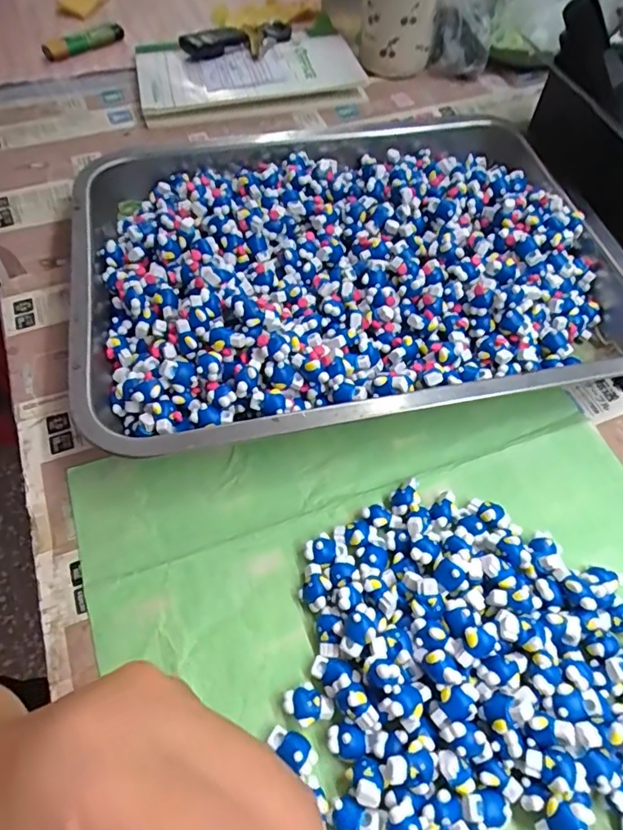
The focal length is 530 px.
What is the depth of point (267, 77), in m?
0.450
